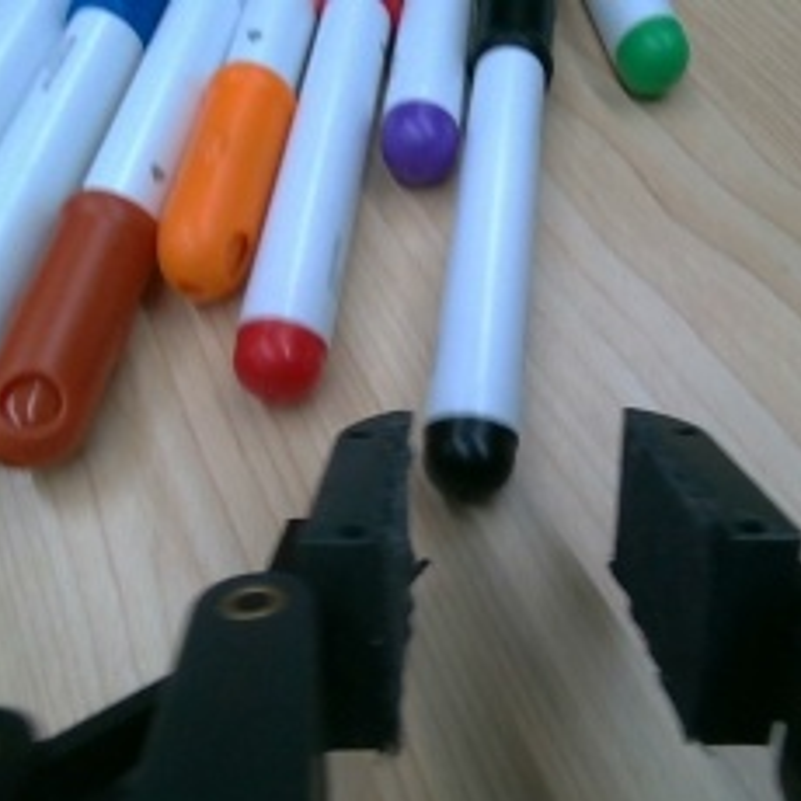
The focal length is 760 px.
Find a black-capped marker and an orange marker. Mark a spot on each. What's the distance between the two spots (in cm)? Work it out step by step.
Black-capped marker: pixel (482, 329), depth ≈ 12.0 cm
Orange marker: pixel (224, 186), depth ≈ 13.1 cm
Offset across the image ≈ 5.1 cm
Depth offset = 13.1 − 12.0 = 1.1 cm
Total distance = √(offset across the image² + depth offset²) = √(5.1² + 1.1²) = 5.2 cm
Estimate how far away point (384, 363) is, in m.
0.133
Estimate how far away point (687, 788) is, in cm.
10.5
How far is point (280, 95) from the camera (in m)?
0.143
